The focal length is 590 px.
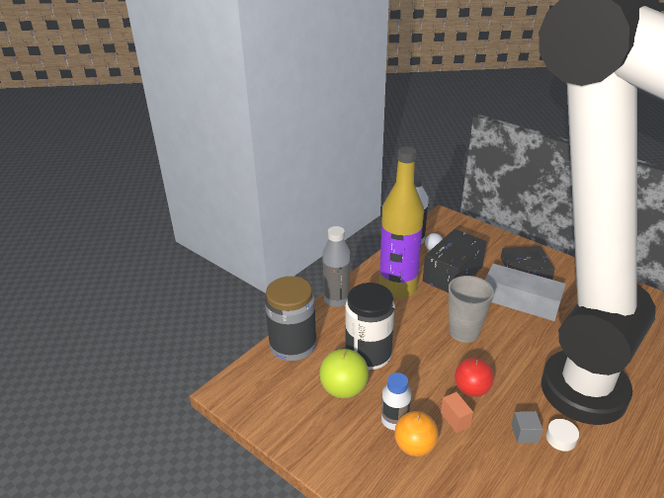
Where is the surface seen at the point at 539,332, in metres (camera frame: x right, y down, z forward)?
(0.380, 0.153, 1.067)

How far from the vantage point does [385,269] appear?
1.12 meters

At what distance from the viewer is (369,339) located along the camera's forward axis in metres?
0.95

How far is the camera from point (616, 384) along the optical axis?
920mm

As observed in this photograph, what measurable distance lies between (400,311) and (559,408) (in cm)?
33.3

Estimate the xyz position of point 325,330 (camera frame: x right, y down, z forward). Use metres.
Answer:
(-0.012, 0.150, 1.081)

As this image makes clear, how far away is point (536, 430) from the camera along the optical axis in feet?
2.82

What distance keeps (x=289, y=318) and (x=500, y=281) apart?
42.4 cm

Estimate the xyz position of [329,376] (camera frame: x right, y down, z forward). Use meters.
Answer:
(-0.004, 0.200, 0.917)

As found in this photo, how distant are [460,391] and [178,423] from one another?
3.535 feet

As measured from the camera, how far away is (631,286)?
799 millimetres

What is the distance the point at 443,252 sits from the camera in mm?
1158

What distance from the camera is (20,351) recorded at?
200.9 cm

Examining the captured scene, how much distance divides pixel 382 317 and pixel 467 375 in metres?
0.16

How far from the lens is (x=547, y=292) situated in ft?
3.55

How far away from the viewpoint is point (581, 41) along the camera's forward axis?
25.75 inches

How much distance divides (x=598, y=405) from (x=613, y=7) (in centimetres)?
57.5
